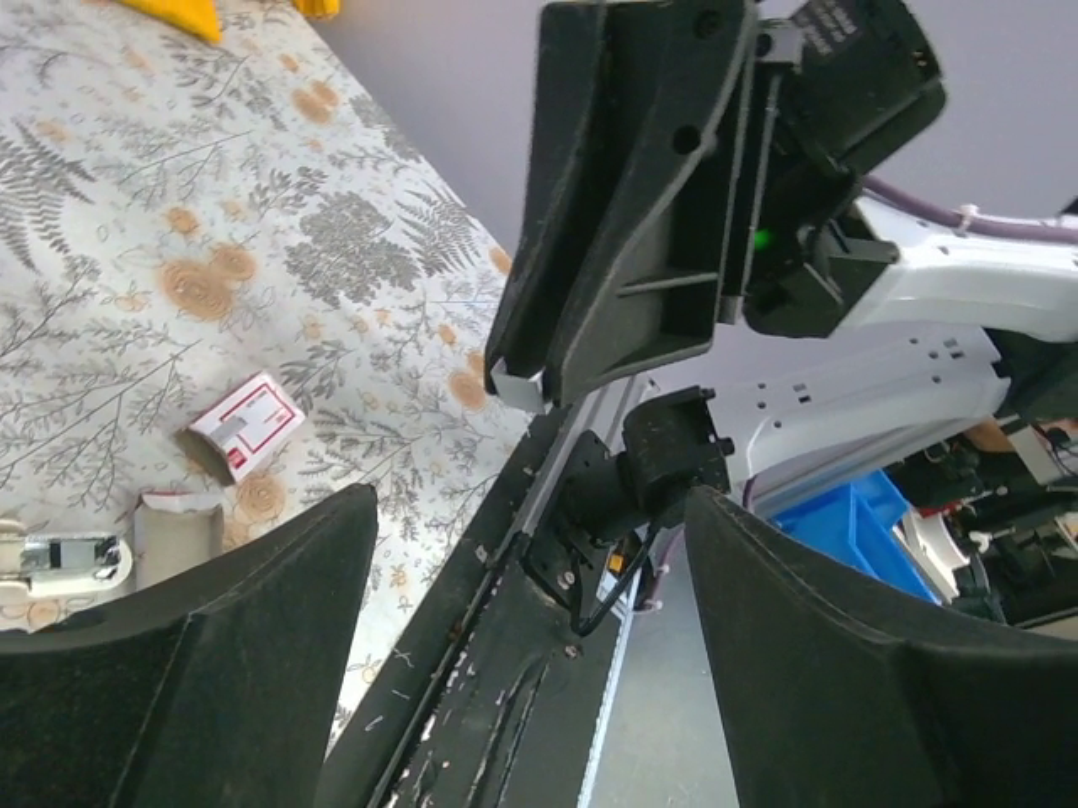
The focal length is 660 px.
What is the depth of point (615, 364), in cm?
18.2
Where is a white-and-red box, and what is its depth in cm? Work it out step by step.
Position in the image: (248, 425)
Edge pixels: (203, 463), (286, 394)
Size in pixels = sqrt((286 - 203)^2 + (463 - 394)^2) = 108 px
Physical size: about 6.4 cm
Depth = focal length * physical size / size in pixels = 660 * 6.4 / 108 = 39.1 cm
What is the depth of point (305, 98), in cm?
60.0
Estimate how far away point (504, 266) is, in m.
0.716
